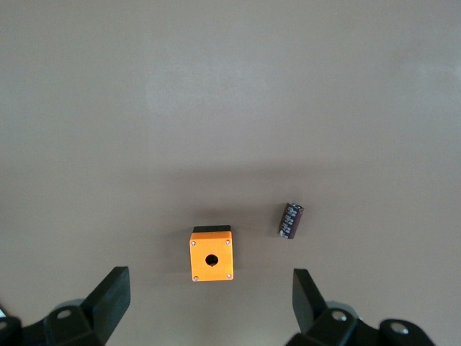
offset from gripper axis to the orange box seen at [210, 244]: left 2.3 cm, then down 9.7 cm
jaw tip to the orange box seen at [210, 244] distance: 32.1 cm
